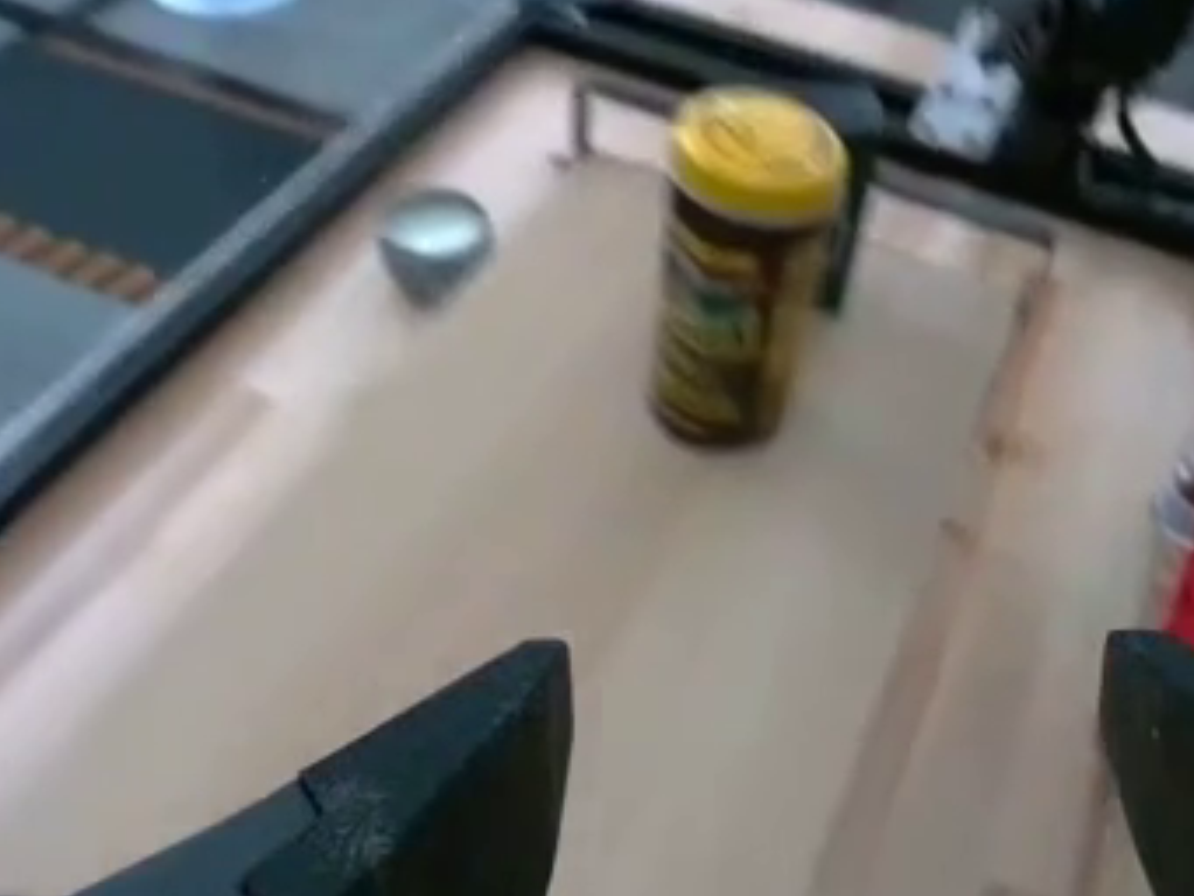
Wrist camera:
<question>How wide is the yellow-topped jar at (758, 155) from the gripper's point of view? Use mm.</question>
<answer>47 millimetres.</answer>
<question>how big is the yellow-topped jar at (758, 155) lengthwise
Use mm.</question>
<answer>111 millimetres.</answer>
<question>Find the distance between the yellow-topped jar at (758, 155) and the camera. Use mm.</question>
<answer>312 millimetres.</answer>
